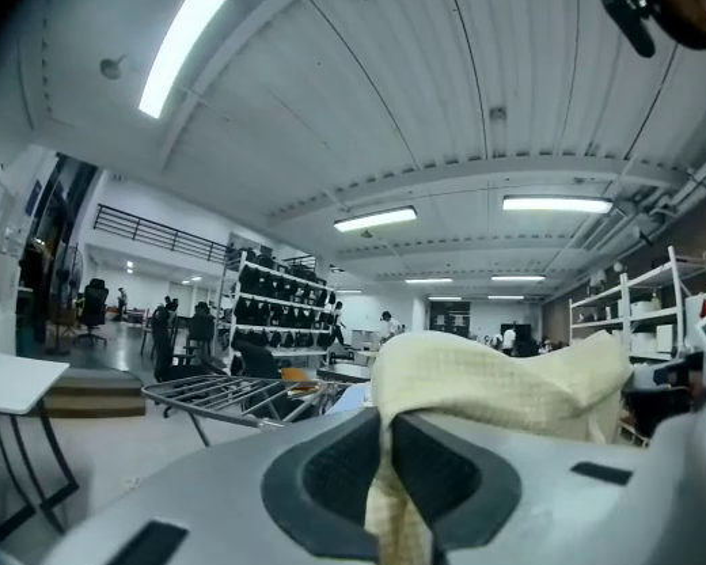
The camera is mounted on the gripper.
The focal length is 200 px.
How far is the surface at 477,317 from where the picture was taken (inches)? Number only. 201.5
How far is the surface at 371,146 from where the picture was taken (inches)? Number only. 75.0
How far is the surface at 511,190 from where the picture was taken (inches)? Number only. 77.8
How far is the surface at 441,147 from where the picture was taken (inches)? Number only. 67.8
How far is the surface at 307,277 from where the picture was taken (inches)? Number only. 149.9
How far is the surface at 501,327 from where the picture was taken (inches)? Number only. 186.3
